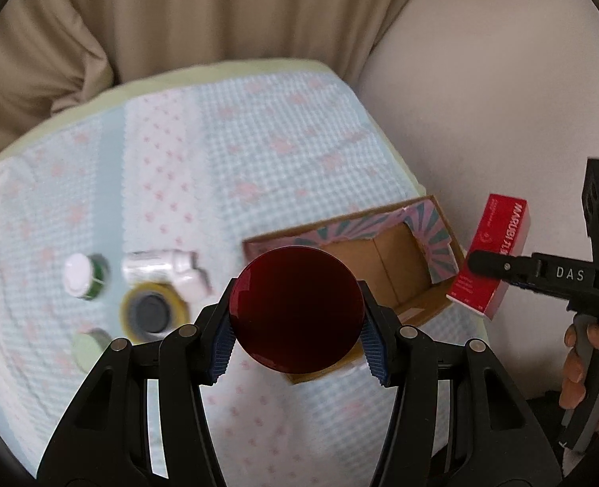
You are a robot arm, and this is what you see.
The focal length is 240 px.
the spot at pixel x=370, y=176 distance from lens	46.1 centimeters
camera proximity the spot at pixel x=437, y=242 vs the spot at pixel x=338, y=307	the spot at pixel x=338, y=307
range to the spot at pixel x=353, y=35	56.8 centimeters
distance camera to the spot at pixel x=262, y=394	30.1 centimeters
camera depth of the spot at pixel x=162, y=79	45.7 centimeters
